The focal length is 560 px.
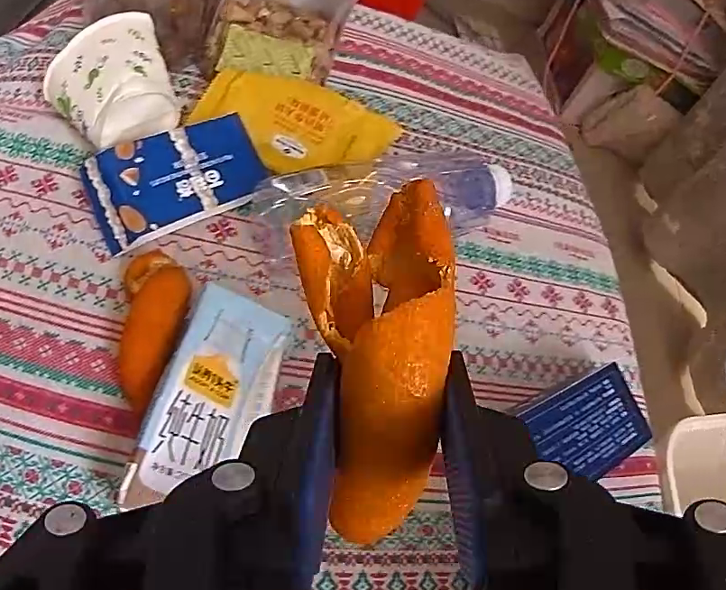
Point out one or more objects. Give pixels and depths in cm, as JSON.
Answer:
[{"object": "blue wrapper", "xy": [176, 185], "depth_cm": 29.2}, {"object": "milk carton", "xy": [212, 401], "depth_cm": 24.2}, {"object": "large orange peel", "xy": [392, 361], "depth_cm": 11.3}, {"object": "yellow packet", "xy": [302, 122], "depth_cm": 34.9}, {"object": "tipped paper cup", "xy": [113, 77], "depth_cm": 27.2}]

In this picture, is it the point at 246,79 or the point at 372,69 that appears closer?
the point at 246,79

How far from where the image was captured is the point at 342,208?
12.00 inches

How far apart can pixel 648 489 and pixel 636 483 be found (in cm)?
1.3

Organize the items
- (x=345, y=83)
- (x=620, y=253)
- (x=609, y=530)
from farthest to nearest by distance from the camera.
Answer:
(x=620, y=253) > (x=345, y=83) > (x=609, y=530)

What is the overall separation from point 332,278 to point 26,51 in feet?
1.247

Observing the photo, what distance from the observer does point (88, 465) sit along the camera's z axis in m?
0.229

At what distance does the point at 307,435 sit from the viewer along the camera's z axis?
0.094m

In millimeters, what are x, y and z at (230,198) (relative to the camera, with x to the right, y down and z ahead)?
(-76, -54, 307)

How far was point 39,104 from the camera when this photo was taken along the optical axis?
12.47 inches

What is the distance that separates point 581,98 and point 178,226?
2.923 ft

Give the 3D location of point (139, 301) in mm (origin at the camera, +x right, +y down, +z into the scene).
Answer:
(-108, 5, 254)

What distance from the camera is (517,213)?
40.6cm

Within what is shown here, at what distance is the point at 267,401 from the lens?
0.824ft

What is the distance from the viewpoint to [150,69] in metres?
0.284

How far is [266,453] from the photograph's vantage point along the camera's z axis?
0.090 metres

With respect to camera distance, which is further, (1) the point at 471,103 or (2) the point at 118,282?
(1) the point at 471,103

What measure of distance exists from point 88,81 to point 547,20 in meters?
1.105
